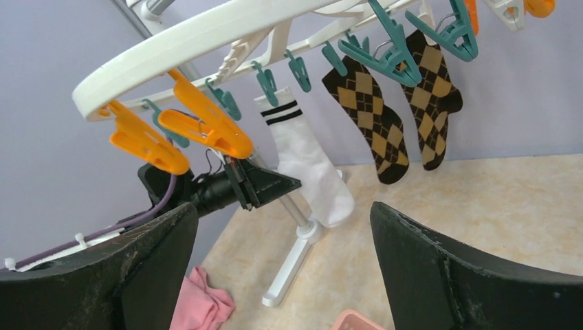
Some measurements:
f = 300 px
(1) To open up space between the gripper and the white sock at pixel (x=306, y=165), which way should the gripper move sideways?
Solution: left
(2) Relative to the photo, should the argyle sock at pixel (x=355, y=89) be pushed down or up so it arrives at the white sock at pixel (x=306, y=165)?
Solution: down
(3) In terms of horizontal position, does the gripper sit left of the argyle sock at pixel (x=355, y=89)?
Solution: Yes
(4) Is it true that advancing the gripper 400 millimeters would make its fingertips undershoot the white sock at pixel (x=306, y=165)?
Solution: No
